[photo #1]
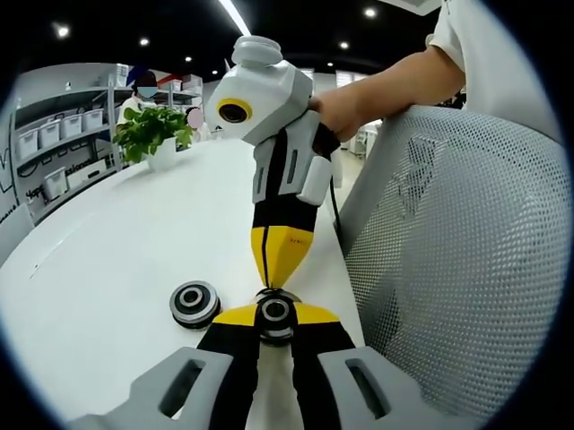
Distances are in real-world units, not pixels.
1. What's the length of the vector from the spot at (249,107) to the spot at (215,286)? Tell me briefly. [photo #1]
Roughly 15.9 centimeters.
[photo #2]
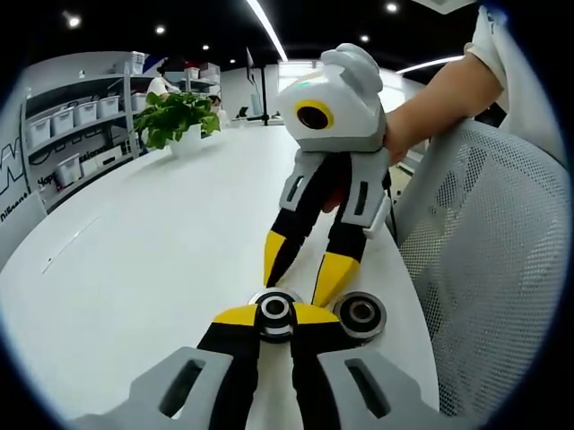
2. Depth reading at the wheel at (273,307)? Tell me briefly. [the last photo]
I'd estimate 12.8 centimeters.
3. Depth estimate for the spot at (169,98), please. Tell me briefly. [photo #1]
252.1 centimeters or so.
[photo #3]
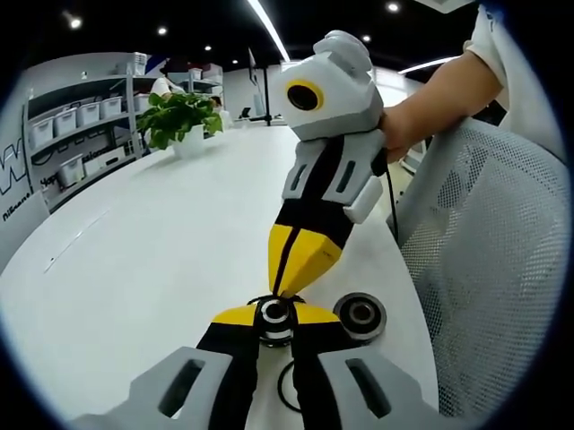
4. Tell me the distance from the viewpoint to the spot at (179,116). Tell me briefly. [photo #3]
The camera is 55.3 centimeters from the spot at (179,116).
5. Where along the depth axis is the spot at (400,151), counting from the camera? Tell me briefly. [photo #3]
Estimated at 17.8 centimeters.
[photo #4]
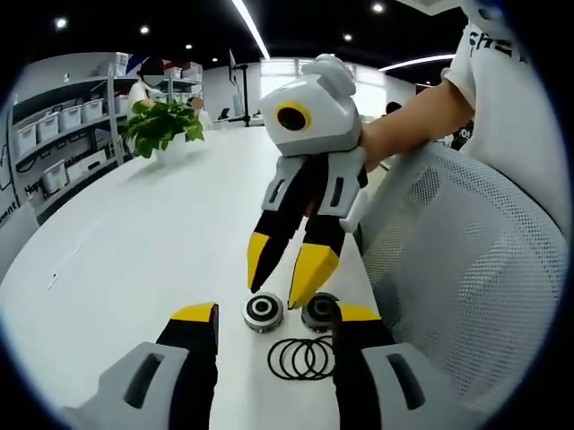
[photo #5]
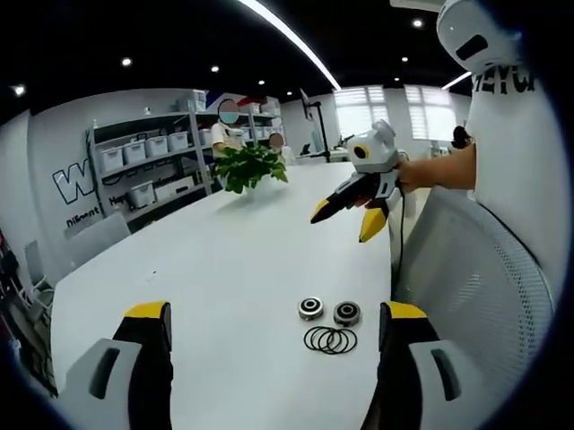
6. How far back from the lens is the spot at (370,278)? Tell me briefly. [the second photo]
Close to 16.6 centimeters.
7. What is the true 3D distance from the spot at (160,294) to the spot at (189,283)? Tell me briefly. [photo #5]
It comes to 8.6 centimeters.
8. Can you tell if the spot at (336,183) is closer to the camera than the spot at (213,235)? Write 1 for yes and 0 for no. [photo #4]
1
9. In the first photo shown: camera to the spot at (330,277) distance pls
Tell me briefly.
The camera is 17.3 centimeters from the spot at (330,277).
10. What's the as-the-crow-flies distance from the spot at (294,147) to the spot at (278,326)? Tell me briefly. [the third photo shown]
About 69.5 centimeters.
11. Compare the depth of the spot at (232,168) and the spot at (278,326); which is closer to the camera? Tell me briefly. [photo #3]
Closer: the spot at (278,326)
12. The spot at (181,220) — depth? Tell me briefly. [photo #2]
26.6 centimeters.
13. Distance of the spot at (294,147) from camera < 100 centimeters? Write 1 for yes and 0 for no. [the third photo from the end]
1
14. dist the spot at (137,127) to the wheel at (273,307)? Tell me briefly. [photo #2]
Roughly 79.3 centimeters in a straight line.
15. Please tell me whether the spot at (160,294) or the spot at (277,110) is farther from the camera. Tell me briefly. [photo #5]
The spot at (277,110) is the farther one.
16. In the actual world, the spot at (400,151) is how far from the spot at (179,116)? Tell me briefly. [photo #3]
roughly 70.9 centimeters
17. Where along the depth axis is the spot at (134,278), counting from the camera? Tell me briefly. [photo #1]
Estimated at 16.3 centimeters.
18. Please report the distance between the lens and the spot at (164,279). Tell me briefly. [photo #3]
I'd estimate 16.8 centimeters.
